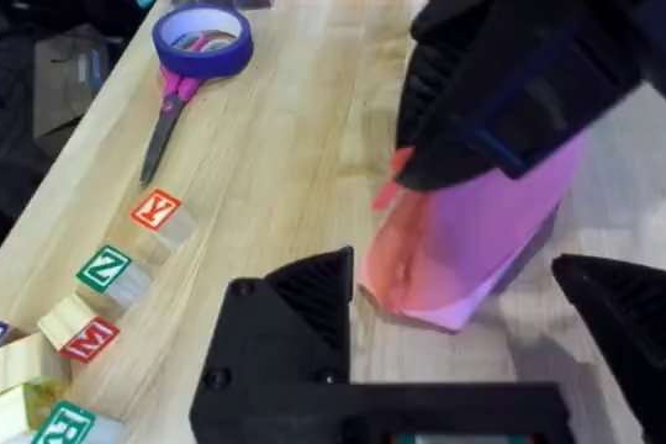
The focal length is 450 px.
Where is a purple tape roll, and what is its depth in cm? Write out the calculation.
Position in the image: (221, 62)
Endpoints: (154, 41), (252, 41)
Size in the image = 252 - 154 = 98 px
Actual size ~ 9.4 cm
Depth = focal length * actual size / size in the image = 450 * 9.4 / 98 = 43.2 cm
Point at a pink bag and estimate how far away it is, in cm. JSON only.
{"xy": [432, 278], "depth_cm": 26.7}
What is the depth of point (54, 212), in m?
0.387
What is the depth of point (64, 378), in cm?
29.6
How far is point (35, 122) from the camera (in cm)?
168.3
